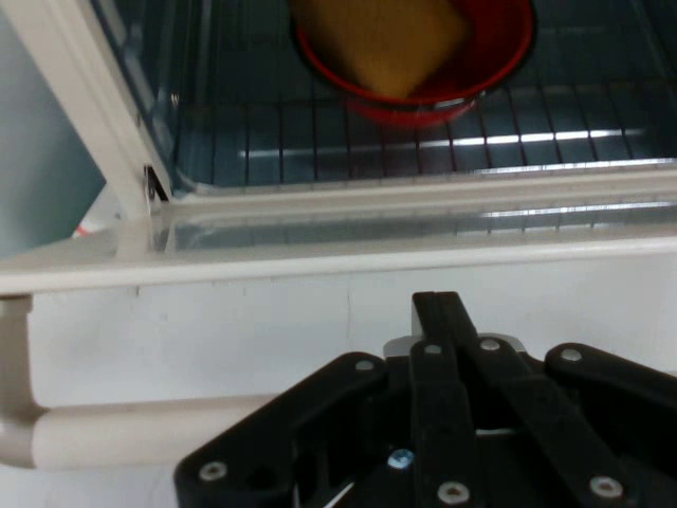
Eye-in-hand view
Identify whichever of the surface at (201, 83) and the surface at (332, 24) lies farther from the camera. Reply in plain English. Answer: Between the surface at (201, 83) and the surface at (332, 24), the one lying at greater depth is the surface at (201, 83).
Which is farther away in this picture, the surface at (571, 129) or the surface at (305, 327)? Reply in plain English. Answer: Ranking the surface at (571, 129) and the surface at (305, 327) by depth, the farther comes out as the surface at (571, 129).
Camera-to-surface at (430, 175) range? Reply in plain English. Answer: The range from the camera to the surface at (430, 175) is 45.7 cm.
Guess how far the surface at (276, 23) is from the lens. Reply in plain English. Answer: The surface at (276, 23) is at a depth of 54.3 cm.
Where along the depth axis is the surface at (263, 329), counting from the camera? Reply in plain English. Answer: Seen from the camera, the surface at (263, 329) lies at a depth of 40.1 cm.
